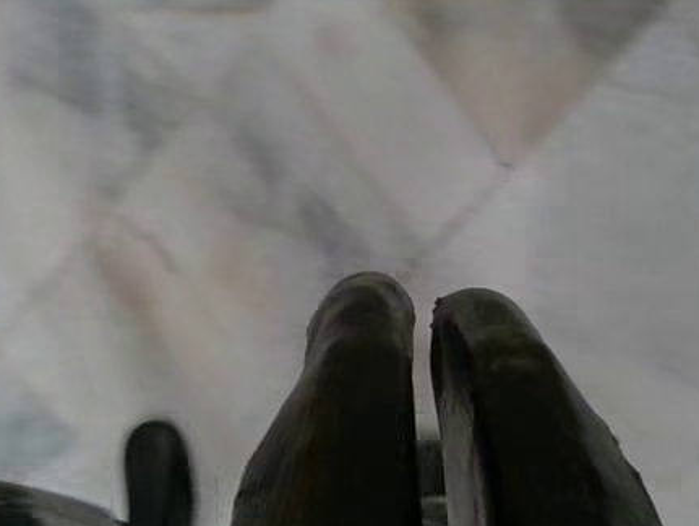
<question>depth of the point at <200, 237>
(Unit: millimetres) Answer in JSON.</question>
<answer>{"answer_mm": 689}</answer>
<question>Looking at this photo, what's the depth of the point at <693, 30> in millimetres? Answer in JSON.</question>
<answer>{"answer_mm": 639}</answer>
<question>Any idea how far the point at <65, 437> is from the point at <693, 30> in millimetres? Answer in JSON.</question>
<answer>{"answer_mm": 761}</answer>
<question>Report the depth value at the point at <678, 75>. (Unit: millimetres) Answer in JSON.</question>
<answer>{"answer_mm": 637}</answer>
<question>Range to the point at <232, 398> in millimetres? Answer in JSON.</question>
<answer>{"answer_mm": 673}</answer>
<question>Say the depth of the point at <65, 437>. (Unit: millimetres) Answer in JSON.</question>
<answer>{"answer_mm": 691}</answer>
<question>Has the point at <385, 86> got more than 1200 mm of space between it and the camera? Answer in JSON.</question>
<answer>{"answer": false}</answer>
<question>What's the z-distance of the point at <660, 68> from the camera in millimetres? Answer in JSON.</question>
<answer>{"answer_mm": 639}</answer>
